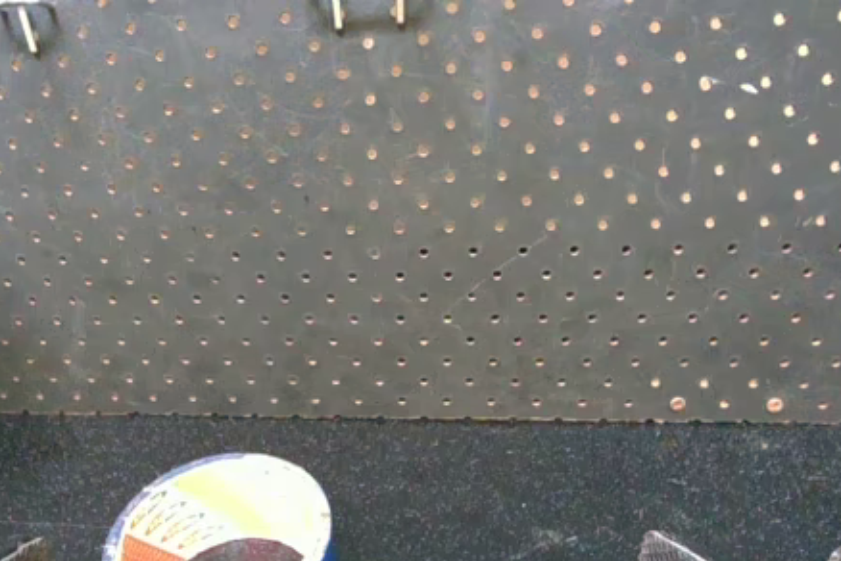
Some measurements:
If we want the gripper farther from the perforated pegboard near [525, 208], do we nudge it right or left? Left
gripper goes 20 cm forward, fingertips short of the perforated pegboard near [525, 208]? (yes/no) Yes
